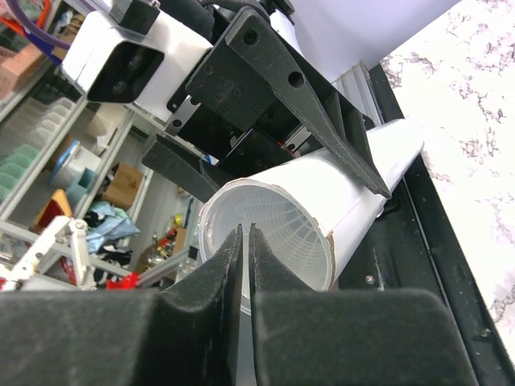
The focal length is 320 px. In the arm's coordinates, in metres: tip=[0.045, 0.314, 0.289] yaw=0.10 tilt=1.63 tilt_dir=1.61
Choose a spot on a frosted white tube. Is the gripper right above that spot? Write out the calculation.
Frosted white tube: at (314, 215)
Spot straight below the gripper: (463, 366)
Offset right in the picture ≈ 0.036 m, ignoring height (the point only appears left of the landing spot because of the viewpoint)
Offset up in the picture ≈ -0.008 m, ignoring height (the point only appears above the landing spot because of the viewpoint)
Picture right, in the arm's axes = (cos(yaw), sin(yaw)) = (cos(0.10), sin(0.10)) = (0.995, 0.100)
Picture up, in the arm's axes = (-sin(yaw), cos(yaw)) = (-0.100, 0.995)
Move = offset right × picture right + offset up × picture up = 0.036 × (0.995, 0.100) + (-0.008) × (-0.100, 0.995) = (0.037, -0.004) m
Goal = tip + move = (0.045, 0.314) + (0.037, -0.004) = (0.082, 0.310) m
Distance to move = √(0.037² + (-0.004)²) = 0.037 m
Lined up (within 0.02 m)? 0.037 ≥ 0.02, so no
